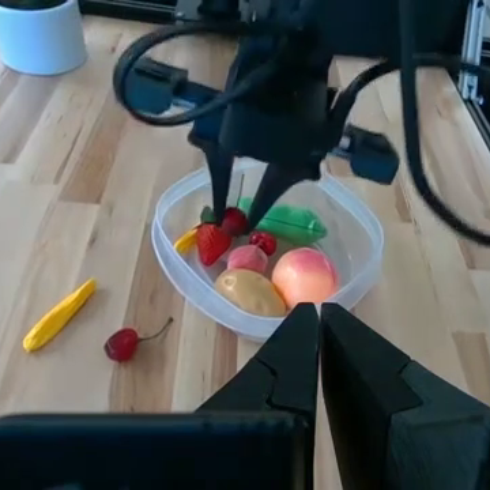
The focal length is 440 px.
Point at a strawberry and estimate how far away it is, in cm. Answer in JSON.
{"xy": [214, 238], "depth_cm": 36.4}
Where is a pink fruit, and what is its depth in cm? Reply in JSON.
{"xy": [247, 257], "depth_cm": 35.5}
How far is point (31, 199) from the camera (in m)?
0.40
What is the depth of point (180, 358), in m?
0.33
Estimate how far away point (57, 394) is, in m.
0.30
